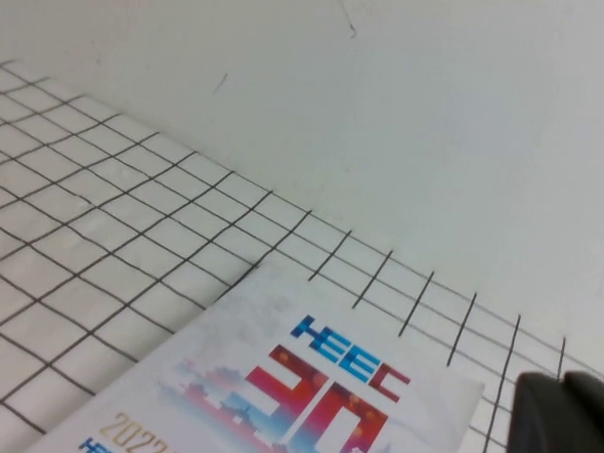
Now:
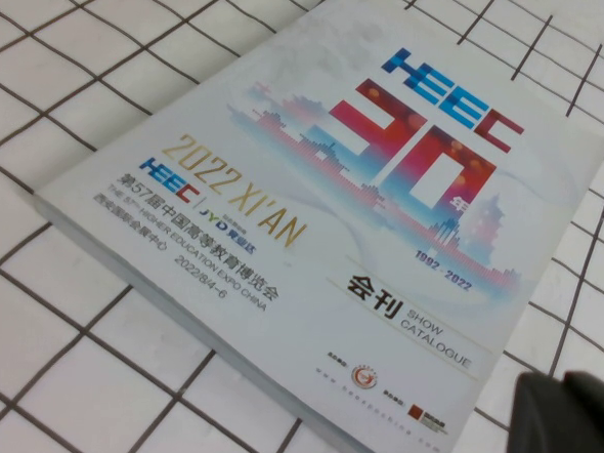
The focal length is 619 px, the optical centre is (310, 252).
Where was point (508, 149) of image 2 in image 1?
[397, 398]
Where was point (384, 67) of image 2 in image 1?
[292, 333]
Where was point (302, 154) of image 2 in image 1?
[221, 420]
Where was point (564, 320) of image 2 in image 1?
out of view
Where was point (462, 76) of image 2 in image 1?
[357, 335]
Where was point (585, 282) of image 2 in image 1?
out of view
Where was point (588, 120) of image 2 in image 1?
[466, 364]
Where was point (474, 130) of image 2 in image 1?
[368, 383]
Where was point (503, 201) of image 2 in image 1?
[394, 449]
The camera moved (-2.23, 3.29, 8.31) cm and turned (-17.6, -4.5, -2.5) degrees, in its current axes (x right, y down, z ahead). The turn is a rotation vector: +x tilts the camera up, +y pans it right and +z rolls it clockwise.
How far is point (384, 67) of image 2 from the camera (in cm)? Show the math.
Same point in image 1: (292, 333)
Lens distortion: small
Corrected for the turn = (292, 333) rotated by (17.6, 4.5, 2.5) degrees = (342, 141)
Parallax in y = 141 − 67 = 74 px
Pixels from centre = 141 − 252 = -111 px
Depth = (focal length × move down − pixels from centre × move ahead) ÷ parallax = (619 × 3.29 − (-111) × 8.31) ÷ 74 = (2036.51 − (-922.41)) ÷ 74 = 2958.92 ÷ 74 = 40.0 cm
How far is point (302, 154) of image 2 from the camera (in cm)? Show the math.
Same point in image 1: (221, 420)
Lens distortion: small
Corrected for the turn = (221, 420) rotated by (17.6, 4.5, 2.5) degrees = (270, 222)
Parallax in y = 222 − 154 = 68 px
Pixels from centre = 222 − 252 = -30 px
Depth = (focal length × move down − pixels from centre × move ahead) ÷ parallax = (619 × 3.29 − (-30) × 8.31) ÷ 68 = (2036.51 − (-249.3)) ÷ 68 = 2285.81 ÷ 68 = 33.6 cm
